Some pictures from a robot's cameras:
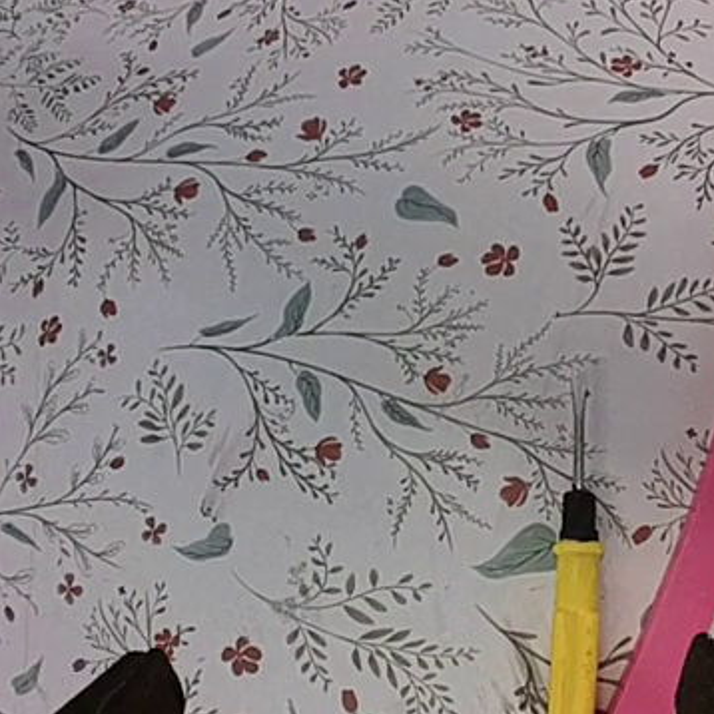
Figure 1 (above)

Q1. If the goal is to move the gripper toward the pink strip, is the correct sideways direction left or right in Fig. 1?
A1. Right

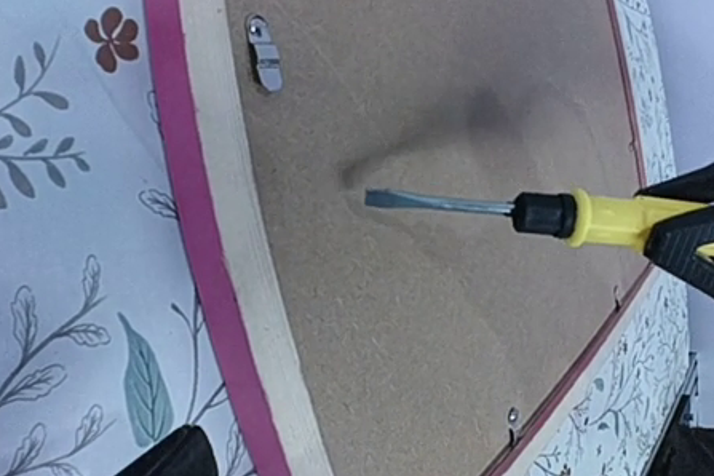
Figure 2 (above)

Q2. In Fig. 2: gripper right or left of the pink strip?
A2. Right

